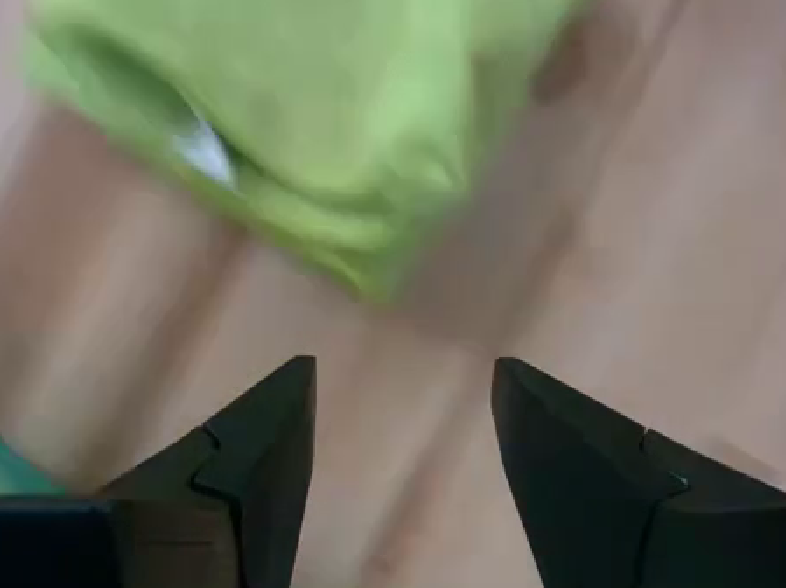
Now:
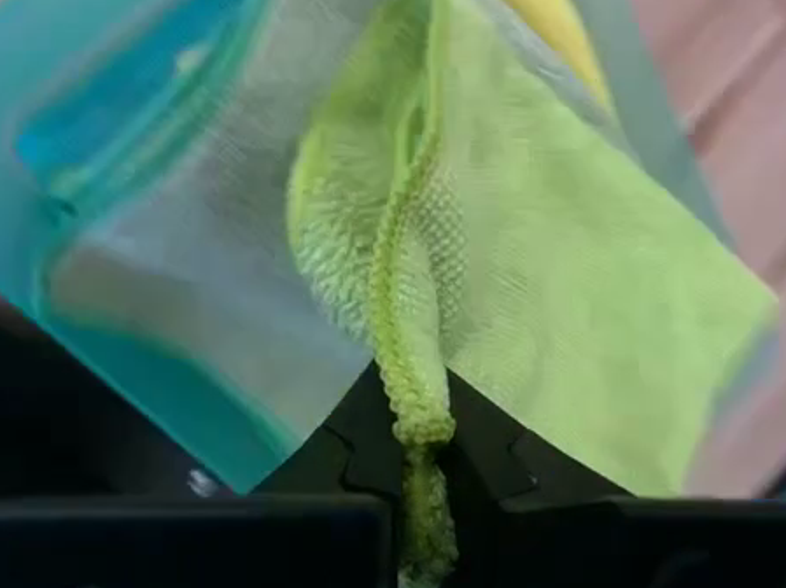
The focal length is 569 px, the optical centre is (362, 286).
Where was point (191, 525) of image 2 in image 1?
on the gripper
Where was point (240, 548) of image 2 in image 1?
on the gripper
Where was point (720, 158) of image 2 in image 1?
[478, 525]
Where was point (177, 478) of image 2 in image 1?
out of view
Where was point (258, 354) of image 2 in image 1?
out of view
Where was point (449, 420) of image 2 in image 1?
on the gripper
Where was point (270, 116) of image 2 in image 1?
out of view
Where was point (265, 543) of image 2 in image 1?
on the gripper
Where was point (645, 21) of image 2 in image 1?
hidden
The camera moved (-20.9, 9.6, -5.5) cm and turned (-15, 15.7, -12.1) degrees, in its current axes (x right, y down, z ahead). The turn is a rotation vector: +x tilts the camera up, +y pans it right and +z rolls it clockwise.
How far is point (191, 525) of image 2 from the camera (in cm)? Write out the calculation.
Same point in image 1: it moves with the camera, so can't triangulate
Estimated depth ≈ 3.4 cm
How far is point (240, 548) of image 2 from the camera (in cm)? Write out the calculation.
Same point in image 1: it moves with the camera, so can't triangulate
Estimated depth ≈ 3.5 cm
